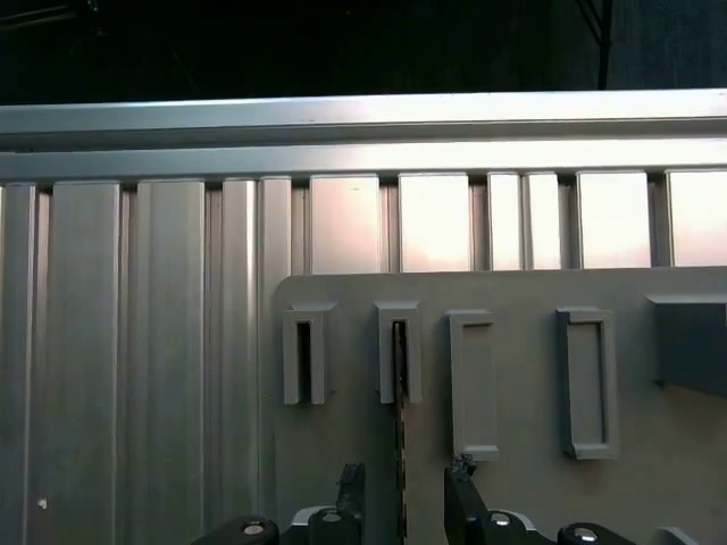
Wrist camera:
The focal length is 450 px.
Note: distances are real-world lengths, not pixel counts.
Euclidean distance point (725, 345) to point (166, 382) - 216 mm
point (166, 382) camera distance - 196 mm
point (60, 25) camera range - 1041 mm
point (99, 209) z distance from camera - 201 mm
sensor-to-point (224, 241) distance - 200 mm
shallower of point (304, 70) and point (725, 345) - Point (725, 345)
